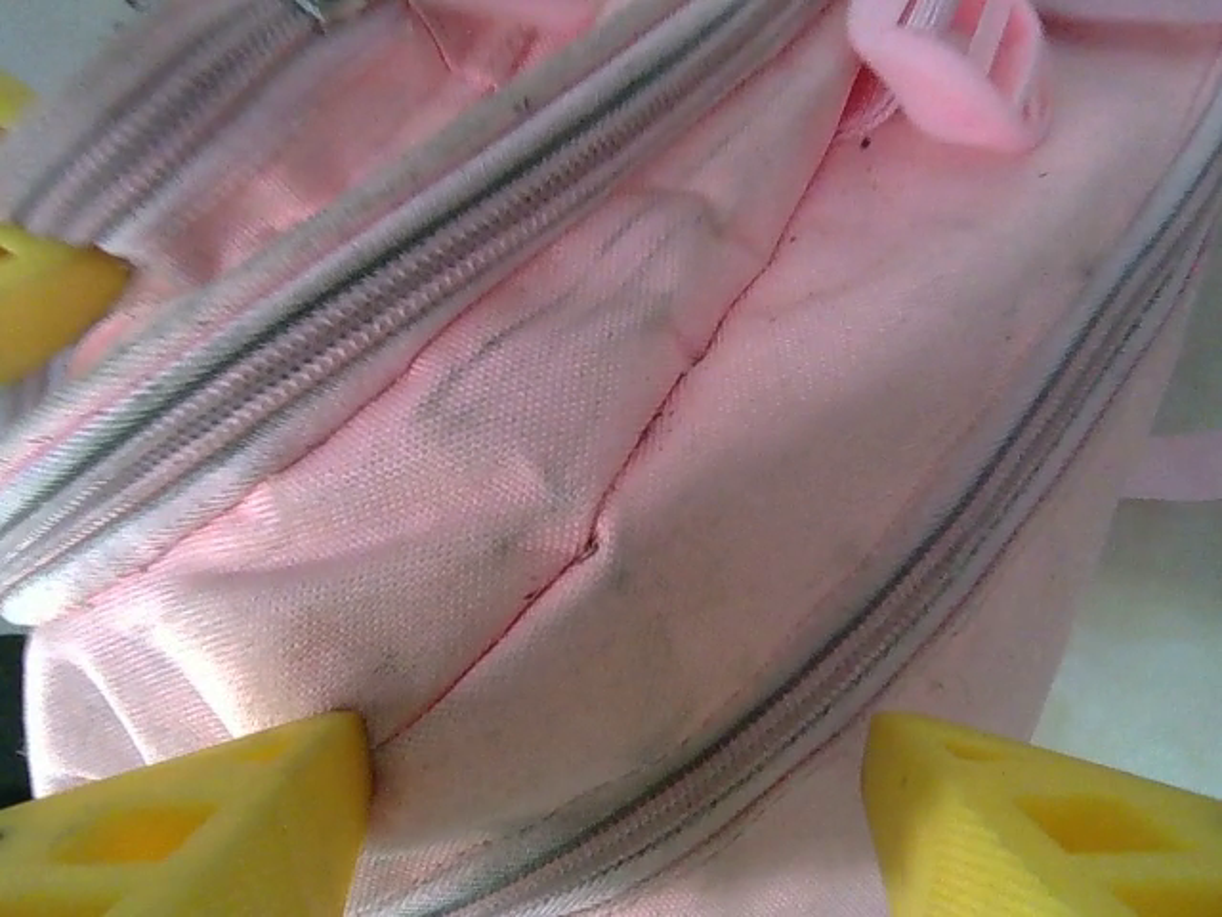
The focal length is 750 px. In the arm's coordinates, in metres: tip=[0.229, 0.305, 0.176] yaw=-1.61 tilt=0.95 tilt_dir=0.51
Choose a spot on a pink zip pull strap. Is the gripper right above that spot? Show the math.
Pink zip pull strap: pixel (961, 62)
Spot straight below the gripper: (661, 747)
Offset right in the picture: about 0.050 m
Offset up in the picture: about 0.097 m
Picture right, in the arm's axes = (cos(yaw), sin(yaw)) = (cos(-1.61), sin(-1.61)) = (-0.039, -0.999)
Picture up, in the arm's axes = (-sin(yaw), cos(yaw)) = (0.999, -0.039)
Move = offset right * picture right + offset up * picture up = 0.050 * (-0.039, -0.999) + 0.097 * (0.999, -0.039) = (0.095, -0.054) m
Goal = tip + move = (0.229, 0.305) + (0.095, -0.054) = (0.324, 0.251) m
Distance to move = sqrt(0.095^2 + (-0.054)^2) = 0.109 m
Lined up (within 0.02 m)? 0.109 >= 0.02, so no
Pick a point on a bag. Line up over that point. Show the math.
Bag: pixel (592, 402)
Spot straight below the gripper: (661, 747)
Offset right in the picture: about 0.004 m
Offset up in the picture: about 0.042 m
Picture right, in the arm's axes = (cos(yaw), sin(yaw)) = (cos(-1.61), sin(-1.61)) = (-0.039, -0.999)
Picture up, in the arm's axes = (-sin(yaw), cos(yaw)) = (0.999, -0.039)
Move = offset right * picture right + offset up * picture up = 0.004 * (-0.039, -0.999) + 0.042 * (0.999, -0.039) = (0.042, -0.006) m
Goal = tip + move = (0.229, 0.305) + (0.042, -0.006) = (0.271, 0.299) m
Distance to move = sqrt(0.042^2 + (-0.006)^2) = 0.042 m
Lined up before the move (within 0.02 m)? 0.042 >= 0.02, so no
